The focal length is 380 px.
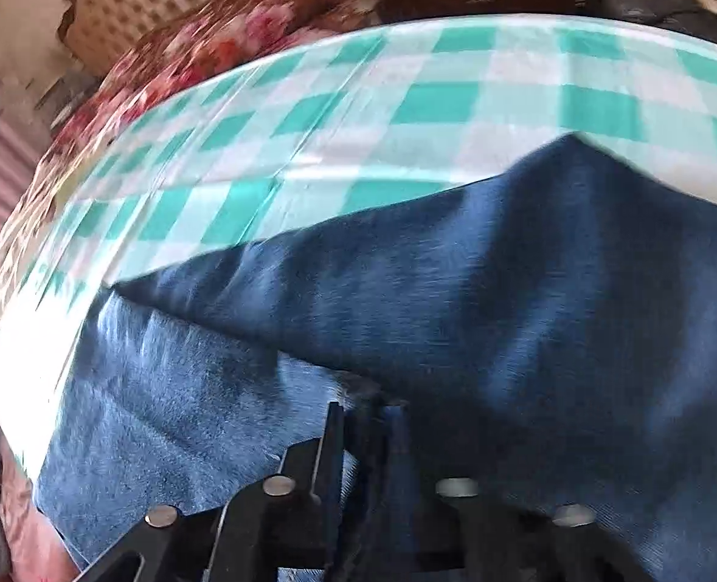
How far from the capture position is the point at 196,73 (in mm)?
691

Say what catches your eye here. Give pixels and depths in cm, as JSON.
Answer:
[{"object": "pants", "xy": [544, 297], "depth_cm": 12.3}, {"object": "checked cloth", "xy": [422, 97], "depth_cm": 24.4}]

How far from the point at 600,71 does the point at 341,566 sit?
338mm

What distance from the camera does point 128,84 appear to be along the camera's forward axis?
1.003 metres

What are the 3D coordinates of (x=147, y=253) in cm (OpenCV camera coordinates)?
(-18.4, -3.6, 28.9)

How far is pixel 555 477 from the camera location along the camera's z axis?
0.321 ft

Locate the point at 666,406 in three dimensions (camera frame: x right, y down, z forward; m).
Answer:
(0.106, 0.037, 0.091)

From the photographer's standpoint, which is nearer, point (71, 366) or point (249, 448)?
point (249, 448)

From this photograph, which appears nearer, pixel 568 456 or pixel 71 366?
pixel 568 456

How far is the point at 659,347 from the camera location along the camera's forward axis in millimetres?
100

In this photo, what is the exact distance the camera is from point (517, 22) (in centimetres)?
26.7

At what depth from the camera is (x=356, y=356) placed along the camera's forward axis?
0.146 m

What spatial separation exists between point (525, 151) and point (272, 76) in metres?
0.328

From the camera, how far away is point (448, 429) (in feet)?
0.391

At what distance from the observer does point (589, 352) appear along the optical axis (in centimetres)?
10.9

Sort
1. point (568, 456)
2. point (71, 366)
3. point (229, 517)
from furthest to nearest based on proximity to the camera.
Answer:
point (71, 366) → point (568, 456) → point (229, 517)

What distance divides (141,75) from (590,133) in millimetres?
1369

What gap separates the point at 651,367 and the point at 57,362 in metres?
0.457
